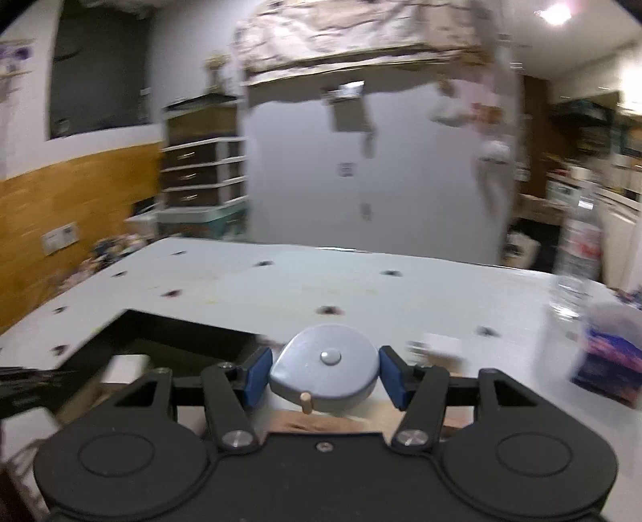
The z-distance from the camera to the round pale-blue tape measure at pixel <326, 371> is 11.7 cm.
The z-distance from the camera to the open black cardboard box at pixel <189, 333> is 29.0 cm.
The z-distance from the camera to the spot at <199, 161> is 104.2 cm.
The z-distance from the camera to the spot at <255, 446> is 5.3 cm.
